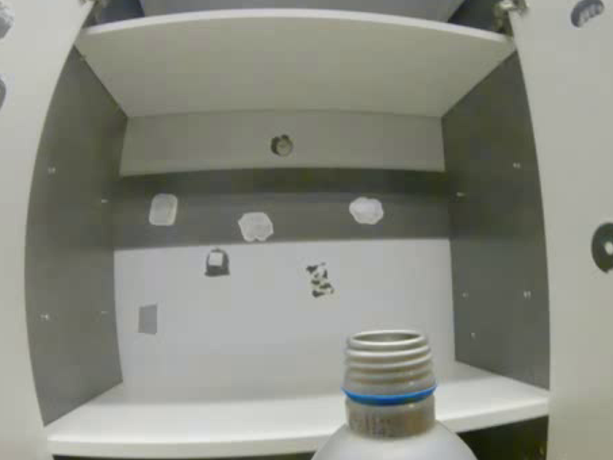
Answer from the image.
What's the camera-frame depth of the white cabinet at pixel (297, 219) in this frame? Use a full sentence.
The white cabinet at pixel (297, 219) appears at a camera distance of 59.7 cm.
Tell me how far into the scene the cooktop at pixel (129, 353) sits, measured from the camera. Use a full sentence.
I can't find the cooktop in this picture.
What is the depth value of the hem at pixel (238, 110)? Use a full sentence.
The camera can't see the hem from here.
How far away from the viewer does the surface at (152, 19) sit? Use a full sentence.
From the lens, the surface at (152, 19) is about 38.3 cm away.
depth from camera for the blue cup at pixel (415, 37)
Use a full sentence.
I can't find the blue cup in this picture.
